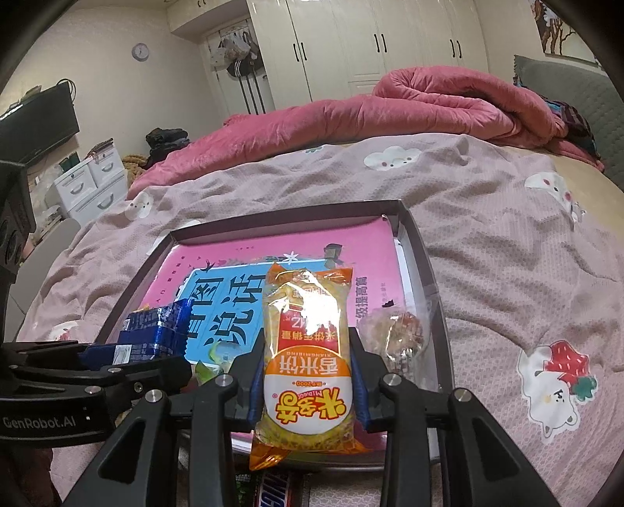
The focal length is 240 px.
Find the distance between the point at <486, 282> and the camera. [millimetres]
153 millimetres or so.
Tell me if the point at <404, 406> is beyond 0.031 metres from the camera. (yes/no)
yes
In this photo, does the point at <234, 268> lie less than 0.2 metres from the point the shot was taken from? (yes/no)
no
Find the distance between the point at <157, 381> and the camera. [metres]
Around 0.093 metres.
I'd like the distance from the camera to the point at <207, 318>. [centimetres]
It's about 20.3 centimetres away.
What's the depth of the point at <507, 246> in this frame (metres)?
About 0.161 metres.
